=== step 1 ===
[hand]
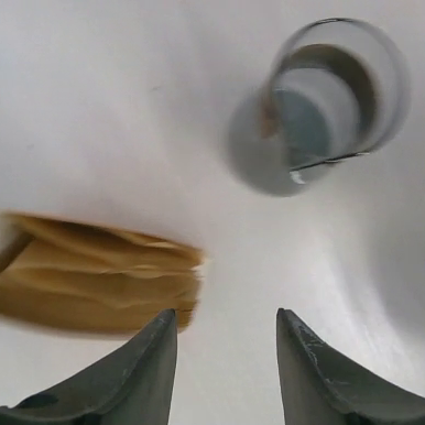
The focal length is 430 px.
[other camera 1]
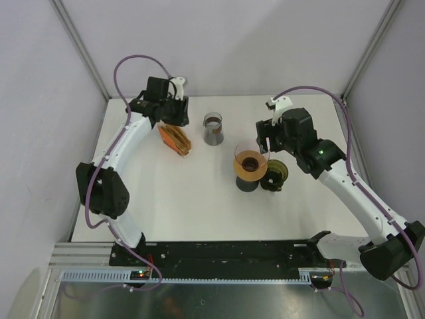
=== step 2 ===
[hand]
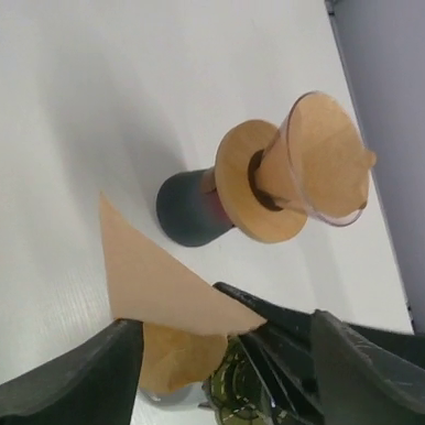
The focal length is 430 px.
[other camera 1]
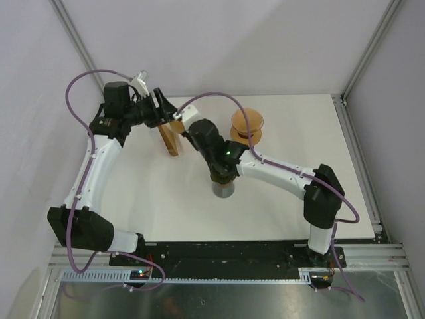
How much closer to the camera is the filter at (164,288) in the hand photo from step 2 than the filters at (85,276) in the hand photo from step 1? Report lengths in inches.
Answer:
2.4 in
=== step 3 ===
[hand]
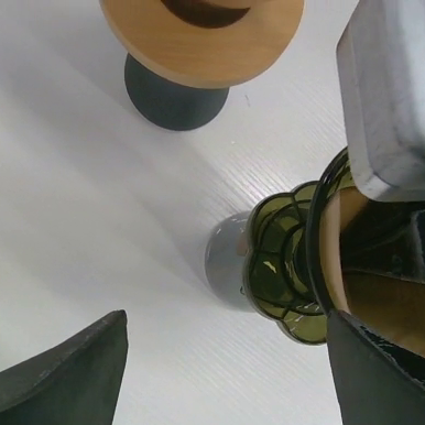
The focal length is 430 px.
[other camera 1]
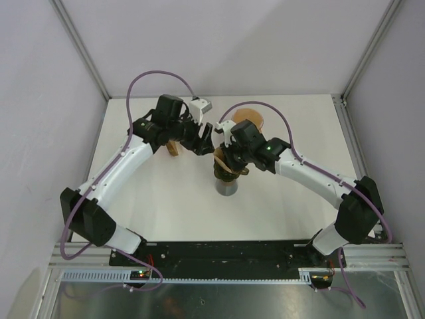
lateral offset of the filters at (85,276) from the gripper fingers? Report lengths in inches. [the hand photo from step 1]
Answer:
3.1 in left
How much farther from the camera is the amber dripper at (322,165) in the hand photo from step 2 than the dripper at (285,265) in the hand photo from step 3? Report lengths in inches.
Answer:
7.1 in
